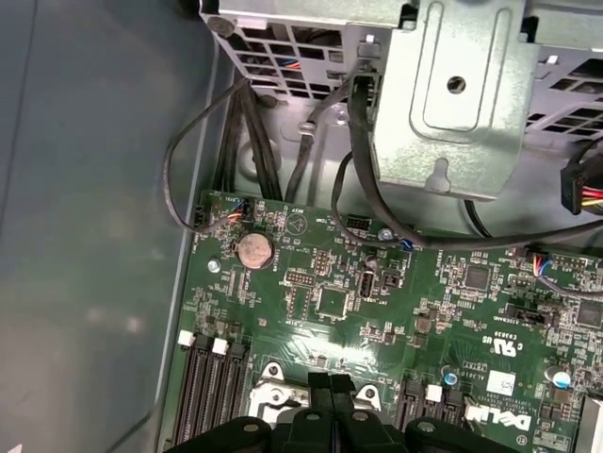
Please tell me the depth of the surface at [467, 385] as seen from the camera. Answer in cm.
Around 20.1 centimeters.
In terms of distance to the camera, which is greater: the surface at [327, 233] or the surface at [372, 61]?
The surface at [327, 233].
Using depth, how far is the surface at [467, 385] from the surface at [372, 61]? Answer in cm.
Around 17.2 centimeters.
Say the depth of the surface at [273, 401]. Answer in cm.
Around 21.0 centimeters.
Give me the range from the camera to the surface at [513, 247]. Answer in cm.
Around 19.4 centimeters.
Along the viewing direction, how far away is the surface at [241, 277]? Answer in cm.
Around 21.9 centimeters.
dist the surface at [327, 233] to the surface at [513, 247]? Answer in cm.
Around 9.8 centimeters.
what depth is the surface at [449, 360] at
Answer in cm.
Around 20.2 centimeters.
